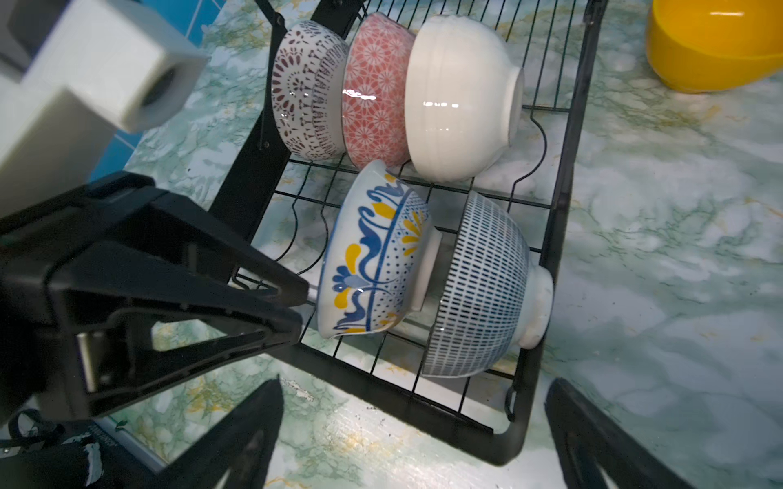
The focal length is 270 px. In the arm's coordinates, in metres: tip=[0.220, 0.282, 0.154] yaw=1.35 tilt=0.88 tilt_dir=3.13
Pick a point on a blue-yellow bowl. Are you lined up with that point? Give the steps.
Blue-yellow bowl: pixel (372, 254)
Where the gripper would land if lowered vertically: (435, 382)
Offset right in the picture ≈ -0.026 m
Offset up in the picture ≈ 0.060 m
Picture right, in the arm's axes = (cos(yaw), sin(yaw)) = (cos(1.35), sin(1.35)) = (0.219, 0.976)
Picture up, in the arm's axes = (-sin(yaw), cos(yaw)) = (-0.976, 0.219)
Move = offset right × picture right + offset up × picture up = -0.026 × (0.219, 0.976) + 0.060 × (-0.976, 0.219) = (-0.064, -0.012) m
New position = tip + move = (0.220, 0.282) + (-0.064, -0.012) = (0.156, 0.270) m
Length of the move = √((-0.064)² + (-0.012)²) = 0.065 m
Lined up (within 0.02 m)? 0.065 ≥ 0.02, so no
